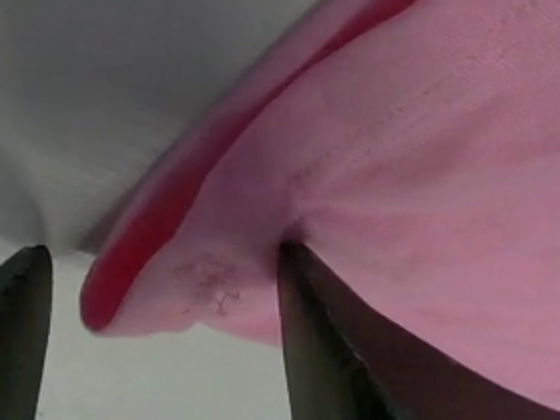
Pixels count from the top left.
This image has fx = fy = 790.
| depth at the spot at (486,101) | 124 mm |
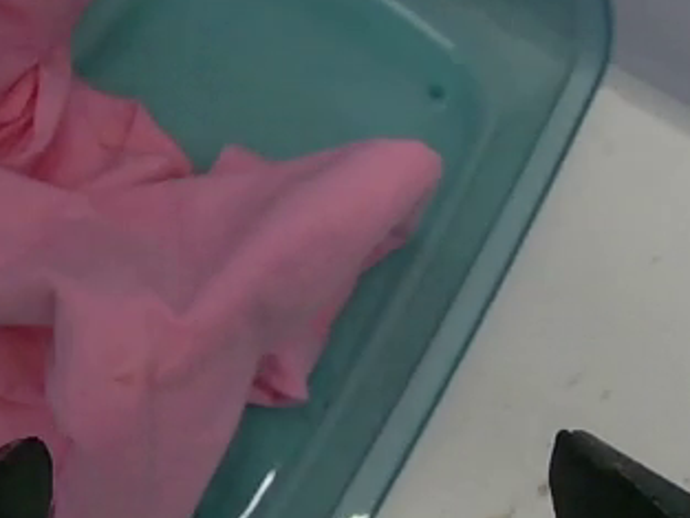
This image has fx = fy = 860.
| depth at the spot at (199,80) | 426 mm |
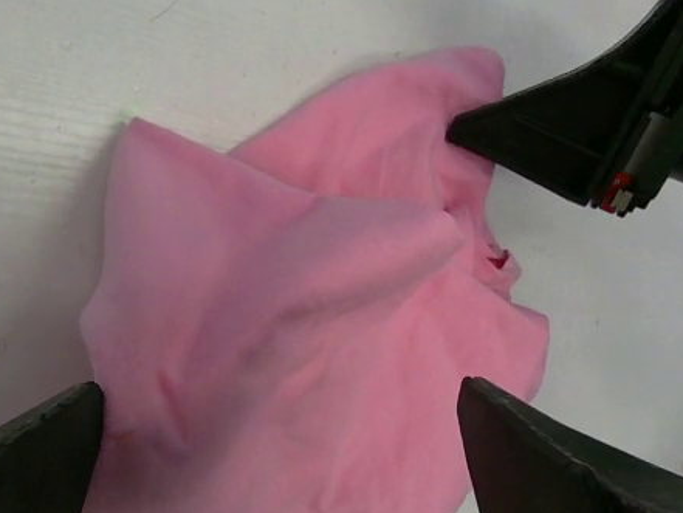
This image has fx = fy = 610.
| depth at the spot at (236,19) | 276 mm |
